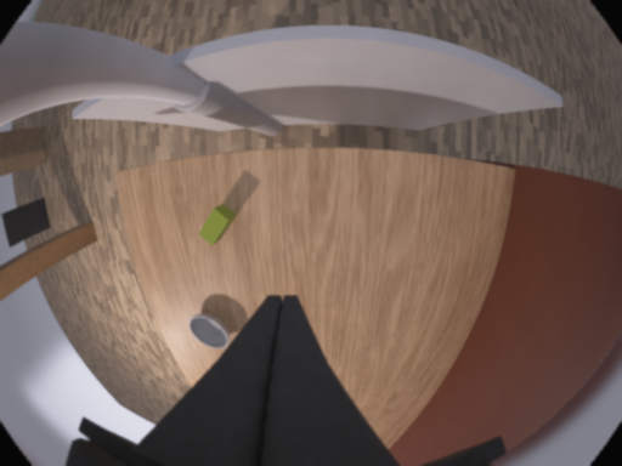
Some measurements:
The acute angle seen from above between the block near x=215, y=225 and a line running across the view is 50 degrees.
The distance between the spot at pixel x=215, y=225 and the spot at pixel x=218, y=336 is 306 mm.
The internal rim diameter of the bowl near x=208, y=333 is 97 mm.
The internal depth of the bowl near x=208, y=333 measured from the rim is 29 mm.
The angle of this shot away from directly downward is 20 degrees.
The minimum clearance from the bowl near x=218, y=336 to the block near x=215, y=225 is 182 mm.
